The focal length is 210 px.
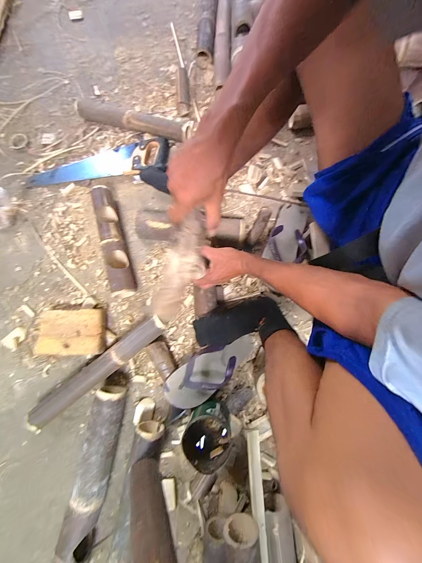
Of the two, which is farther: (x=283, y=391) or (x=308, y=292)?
(x=308, y=292)

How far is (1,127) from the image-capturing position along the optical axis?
2.310 ft

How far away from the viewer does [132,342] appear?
53.2 centimetres

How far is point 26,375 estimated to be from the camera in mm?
553

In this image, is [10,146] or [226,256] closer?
[226,256]

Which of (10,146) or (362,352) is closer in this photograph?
(362,352)

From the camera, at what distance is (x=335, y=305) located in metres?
0.30

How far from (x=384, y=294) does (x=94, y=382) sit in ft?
1.99

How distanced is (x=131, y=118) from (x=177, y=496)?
40.24 inches

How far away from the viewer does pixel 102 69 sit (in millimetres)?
743

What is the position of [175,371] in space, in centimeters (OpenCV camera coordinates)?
(-8.8, 22.4, 53.8)

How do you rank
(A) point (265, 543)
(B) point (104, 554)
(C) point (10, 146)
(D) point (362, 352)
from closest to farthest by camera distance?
(D) point (362, 352), (A) point (265, 543), (B) point (104, 554), (C) point (10, 146)

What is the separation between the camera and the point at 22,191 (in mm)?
664

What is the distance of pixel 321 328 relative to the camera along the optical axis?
358 mm

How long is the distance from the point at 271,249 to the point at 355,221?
0.742 feet

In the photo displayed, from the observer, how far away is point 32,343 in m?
0.57

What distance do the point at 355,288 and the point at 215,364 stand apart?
14.95 inches

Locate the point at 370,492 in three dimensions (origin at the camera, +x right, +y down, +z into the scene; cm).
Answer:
(12.6, 16.7, 17.0)

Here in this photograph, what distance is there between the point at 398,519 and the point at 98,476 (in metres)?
0.55

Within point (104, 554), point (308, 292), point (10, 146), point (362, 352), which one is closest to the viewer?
point (362, 352)

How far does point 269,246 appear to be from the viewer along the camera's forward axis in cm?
59.1

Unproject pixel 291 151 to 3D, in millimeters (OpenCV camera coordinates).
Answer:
(264, -422, 700)

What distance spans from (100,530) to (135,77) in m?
1.32
